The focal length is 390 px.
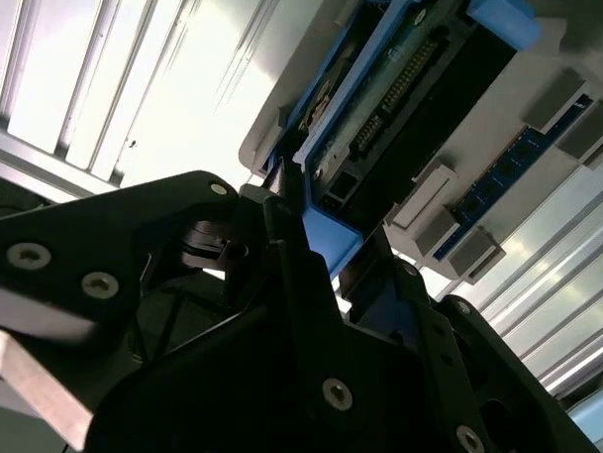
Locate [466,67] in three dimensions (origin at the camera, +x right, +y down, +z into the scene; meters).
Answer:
(0.041, -0.039, 0.097)

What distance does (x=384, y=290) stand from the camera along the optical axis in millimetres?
117

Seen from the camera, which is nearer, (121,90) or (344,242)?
(344,242)

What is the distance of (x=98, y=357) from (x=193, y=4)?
0.743 feet

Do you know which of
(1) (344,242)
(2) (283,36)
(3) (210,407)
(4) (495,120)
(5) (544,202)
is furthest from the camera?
(5) (544,202)

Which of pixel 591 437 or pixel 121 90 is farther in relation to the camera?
pixel 591 437

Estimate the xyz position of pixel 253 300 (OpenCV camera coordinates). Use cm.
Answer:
(-1.1, 1.7, 9.1)

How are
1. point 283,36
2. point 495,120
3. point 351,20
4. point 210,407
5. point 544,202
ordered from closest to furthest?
point 210,407 < point 351,20 < point 283,36 < point 495,120 < point 544,202

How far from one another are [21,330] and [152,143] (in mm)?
231

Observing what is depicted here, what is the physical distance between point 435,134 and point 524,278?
285mm

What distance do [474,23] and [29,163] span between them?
0.297m

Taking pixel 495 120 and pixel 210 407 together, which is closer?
pixel 210 407

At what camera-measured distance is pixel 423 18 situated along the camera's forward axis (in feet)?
0.355

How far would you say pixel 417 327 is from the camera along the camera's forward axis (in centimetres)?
9.3

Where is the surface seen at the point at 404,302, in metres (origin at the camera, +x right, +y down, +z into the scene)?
(0.027, 0.020, 0.104)

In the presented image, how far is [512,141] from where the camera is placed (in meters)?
0.267

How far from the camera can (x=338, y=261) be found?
4.85 inches

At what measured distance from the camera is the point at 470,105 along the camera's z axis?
102 mm

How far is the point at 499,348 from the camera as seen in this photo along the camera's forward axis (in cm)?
10.6

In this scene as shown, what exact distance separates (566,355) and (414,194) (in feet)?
0.841

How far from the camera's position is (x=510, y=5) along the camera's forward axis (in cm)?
8.8

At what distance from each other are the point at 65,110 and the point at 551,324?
1.431 ft

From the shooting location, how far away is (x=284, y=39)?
0.783 feet
